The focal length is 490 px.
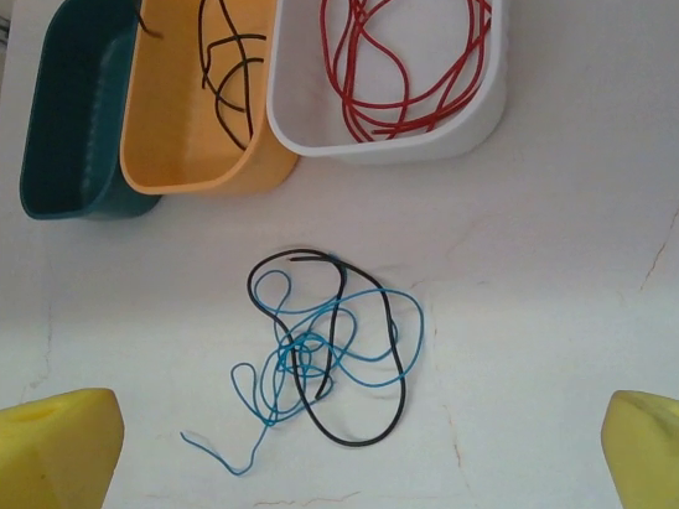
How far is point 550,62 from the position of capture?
303 millimetres

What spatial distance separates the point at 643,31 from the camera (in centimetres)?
27.6

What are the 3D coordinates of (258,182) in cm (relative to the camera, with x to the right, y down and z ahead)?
(-6.3, -5.6, 38.1)

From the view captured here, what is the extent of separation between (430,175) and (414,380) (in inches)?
5.53

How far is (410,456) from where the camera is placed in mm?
318

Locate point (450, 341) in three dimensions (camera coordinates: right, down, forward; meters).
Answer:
(0.072, 0.056, 0.314)

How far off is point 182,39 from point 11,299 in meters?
0.40

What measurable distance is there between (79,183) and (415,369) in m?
0.44

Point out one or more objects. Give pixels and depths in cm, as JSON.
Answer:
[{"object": "counter", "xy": [606, 192], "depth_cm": 27.6}]

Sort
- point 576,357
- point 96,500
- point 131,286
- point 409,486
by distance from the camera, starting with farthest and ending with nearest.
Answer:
point 131,286 > point 409,486 > point 576,357 > point 96,500

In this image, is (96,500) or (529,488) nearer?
(96,500)

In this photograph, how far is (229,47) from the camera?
1.512 ft

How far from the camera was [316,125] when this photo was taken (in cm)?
37.2

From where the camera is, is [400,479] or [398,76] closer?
[400,479]

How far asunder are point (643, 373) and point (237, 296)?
0.30 metres

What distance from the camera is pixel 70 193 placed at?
54.2 centimetres

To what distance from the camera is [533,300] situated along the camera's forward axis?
0.952 feet

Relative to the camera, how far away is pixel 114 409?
0.314 feet
